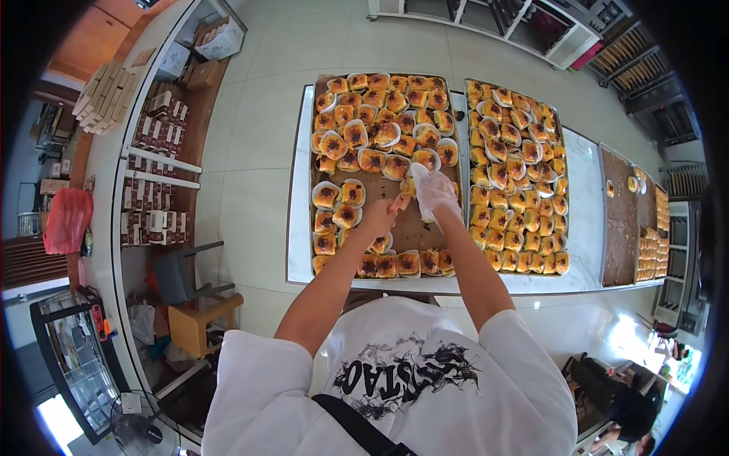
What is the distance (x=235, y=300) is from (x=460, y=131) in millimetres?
1607

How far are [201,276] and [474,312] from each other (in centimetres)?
186.0

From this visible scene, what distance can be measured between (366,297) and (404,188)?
0.476 meters

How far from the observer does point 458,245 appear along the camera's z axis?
1.335 ft

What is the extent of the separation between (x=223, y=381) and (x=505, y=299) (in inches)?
16.82

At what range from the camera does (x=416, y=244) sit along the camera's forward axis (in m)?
0.600

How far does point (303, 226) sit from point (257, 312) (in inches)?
47.89

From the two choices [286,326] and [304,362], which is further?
[286,326]

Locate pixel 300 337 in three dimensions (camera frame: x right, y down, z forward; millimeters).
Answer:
(-89, 140, 330)

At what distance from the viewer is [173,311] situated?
0.983 m

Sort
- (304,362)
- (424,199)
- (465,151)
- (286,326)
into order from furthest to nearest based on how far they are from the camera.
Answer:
(465,151), (424,199), (286,326), (304,362)

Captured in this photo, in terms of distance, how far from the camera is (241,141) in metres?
1.445

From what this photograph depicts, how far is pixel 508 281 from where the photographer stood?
593 millimetres

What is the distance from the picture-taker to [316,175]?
602 mm

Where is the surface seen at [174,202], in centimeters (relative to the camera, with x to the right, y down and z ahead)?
(-152.7, -35.6, 146.6)

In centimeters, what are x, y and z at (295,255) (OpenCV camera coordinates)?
(-17.2, 2.9, 62.1)

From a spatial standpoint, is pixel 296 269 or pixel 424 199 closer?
pixel 424 199

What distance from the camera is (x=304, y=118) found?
593mm

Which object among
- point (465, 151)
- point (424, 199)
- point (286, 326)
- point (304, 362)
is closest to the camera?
point (304, 362)

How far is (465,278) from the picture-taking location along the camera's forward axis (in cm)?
38.6

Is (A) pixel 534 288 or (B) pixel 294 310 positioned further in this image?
(A) pixel 534 288

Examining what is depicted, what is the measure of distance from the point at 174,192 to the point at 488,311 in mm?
2161

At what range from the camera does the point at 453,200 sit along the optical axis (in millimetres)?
492
